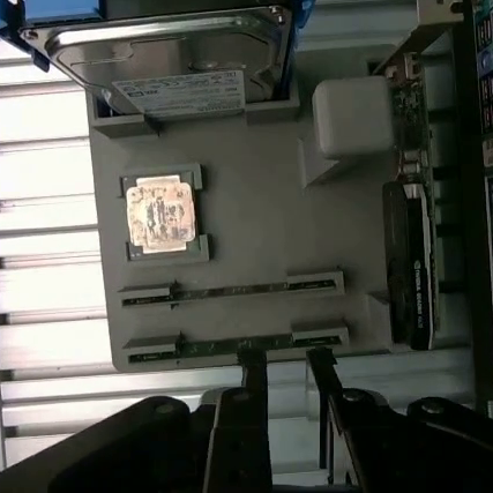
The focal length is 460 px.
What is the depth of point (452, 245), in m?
0.32
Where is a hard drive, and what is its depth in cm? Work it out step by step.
Position in the image: (188, 40)
Endpoints: (21, 48), (303, 24)
Size in the image = √((303 − 21)² + (48 − 24)²) = 283 px
Actual size ≈ 11.1 cm
Depth = focal length × actual size ÷ size in the image = 460 × 11.1 ÷ 283 = 18.0 cm
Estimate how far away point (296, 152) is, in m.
0.31
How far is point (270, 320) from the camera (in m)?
0.31
